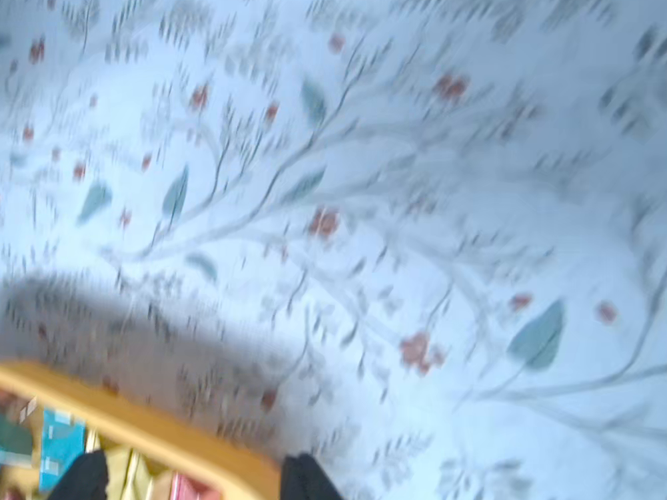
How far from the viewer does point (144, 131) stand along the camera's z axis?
269 millimetres

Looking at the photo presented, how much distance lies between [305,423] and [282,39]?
0.20 meters

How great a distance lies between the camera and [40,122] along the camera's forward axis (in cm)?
27.7

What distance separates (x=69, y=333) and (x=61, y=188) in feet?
0.31

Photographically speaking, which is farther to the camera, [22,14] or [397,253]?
[22,14]

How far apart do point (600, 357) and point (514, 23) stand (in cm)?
15.1

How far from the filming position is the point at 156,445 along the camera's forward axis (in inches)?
7.37

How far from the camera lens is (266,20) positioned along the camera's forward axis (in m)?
0.27

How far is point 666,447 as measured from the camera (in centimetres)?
23.8

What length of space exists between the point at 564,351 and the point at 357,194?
11.1cm

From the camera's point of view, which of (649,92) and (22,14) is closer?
(649,92)

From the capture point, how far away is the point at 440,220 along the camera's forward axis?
0.822 ft

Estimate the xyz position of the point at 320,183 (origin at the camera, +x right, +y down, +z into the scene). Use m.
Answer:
(-0.009, -0.035, 0.257)

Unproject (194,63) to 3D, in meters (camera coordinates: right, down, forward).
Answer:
(-0.087, -0.111, 0.269)

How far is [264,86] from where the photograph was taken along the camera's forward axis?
0.26m

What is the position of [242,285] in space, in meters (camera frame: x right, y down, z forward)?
(-0.053, 0.019, 0.256)

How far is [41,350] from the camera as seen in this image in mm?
264

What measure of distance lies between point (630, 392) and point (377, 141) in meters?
0.15

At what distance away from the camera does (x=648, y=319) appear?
24.1 centimetres

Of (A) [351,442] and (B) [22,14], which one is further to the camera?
(B) [22,14]

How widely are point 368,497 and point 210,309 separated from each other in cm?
11.9
